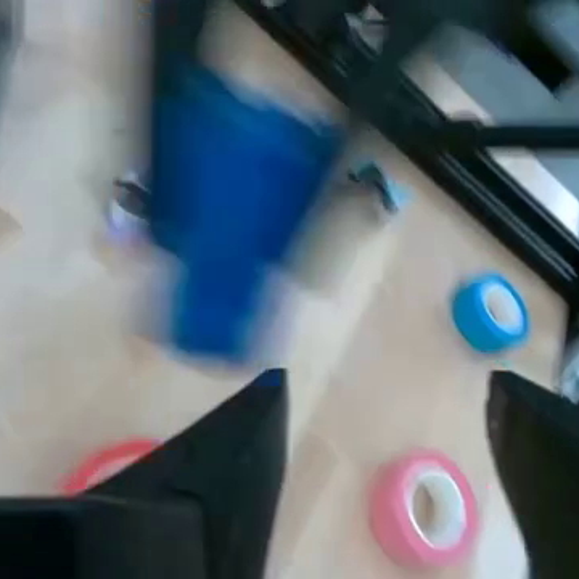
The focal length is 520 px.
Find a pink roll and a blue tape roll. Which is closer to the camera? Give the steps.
Pink roll: at (422, 497), depth ≈ 32.0 cm
Blue tape roll: at (489, 312), depth ≈ 40.3 cm
Compare the depths: 32.0 < 40.3
Closer: pink roll
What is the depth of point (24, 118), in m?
0.296
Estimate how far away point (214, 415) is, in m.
0.083
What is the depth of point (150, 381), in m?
0.268
